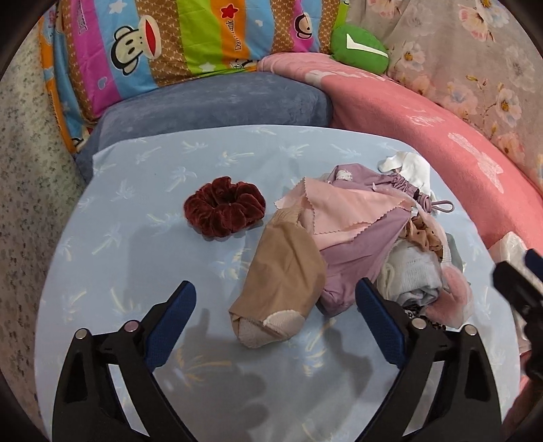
Pushed sideways the long way to the frame's border, which border does the purple drawstring pouch hit, right or left?
a. left
b. right
=> a.
Quick one: tapping the dark red scrunchie to move it nearer the purple drawstring pouch. left or right side, as seen in the image?
a. left
b. right
=> a.
